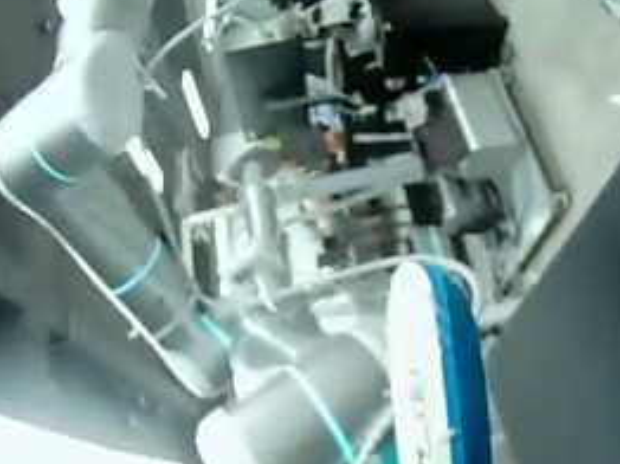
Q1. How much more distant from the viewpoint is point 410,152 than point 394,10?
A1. I'd say 1.6 feet.

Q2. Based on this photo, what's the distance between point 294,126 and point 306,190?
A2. Close to 1.3 feet.

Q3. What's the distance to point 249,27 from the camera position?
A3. It's roughly 17.1 feet from the lens.

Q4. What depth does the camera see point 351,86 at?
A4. It's about 7.5 feet away.

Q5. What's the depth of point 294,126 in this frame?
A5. Somewhere near 8.1 feet.

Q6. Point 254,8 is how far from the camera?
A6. I'd estimate 16.7 feet.

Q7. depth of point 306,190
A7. About 7.4 feet.

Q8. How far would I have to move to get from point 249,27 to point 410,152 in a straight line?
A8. approx 11.5 feet

